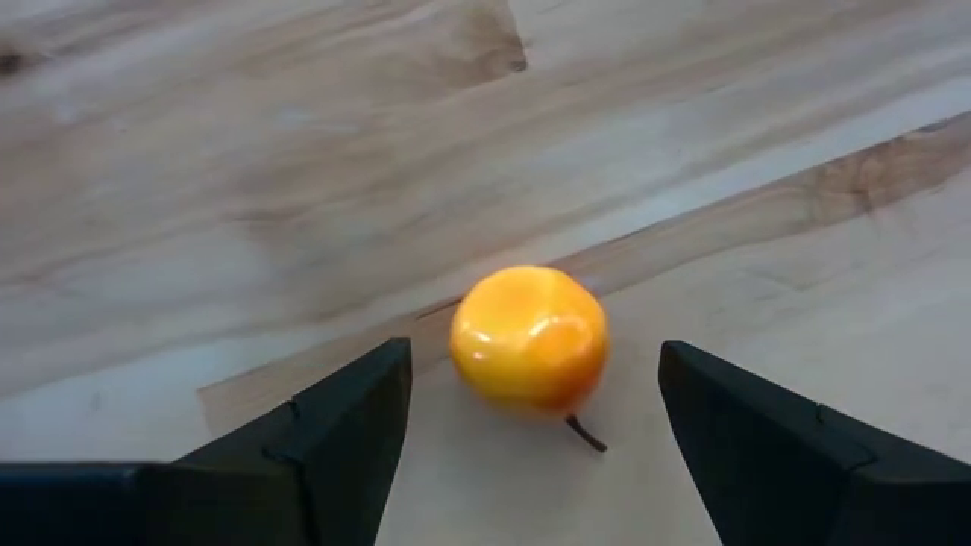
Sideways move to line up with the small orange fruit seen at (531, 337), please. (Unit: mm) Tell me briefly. Around 2mm left.
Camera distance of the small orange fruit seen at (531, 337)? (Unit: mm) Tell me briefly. Close to 92mm.
